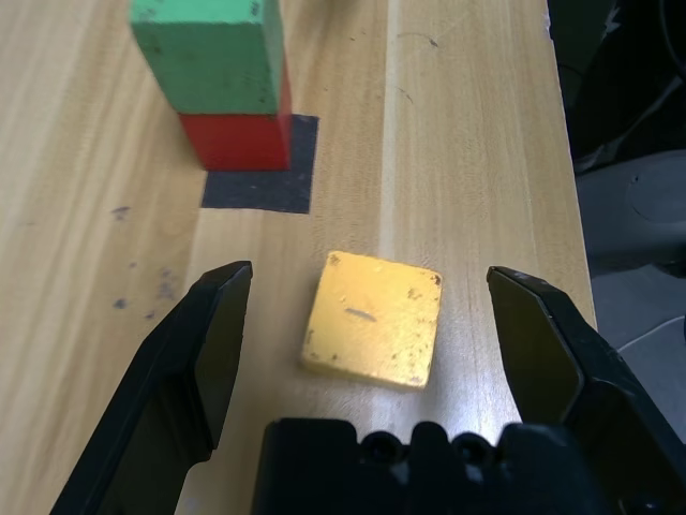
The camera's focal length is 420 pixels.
(1) closest to cam between the red block seen at (229, 142) and the yellow block seen at (375, 311)?
Solution: Should be the yellow block.
(2) Any idea how wide the yellow block seen at (375, 311) is?
Solution: About 3.8 centimeters across.
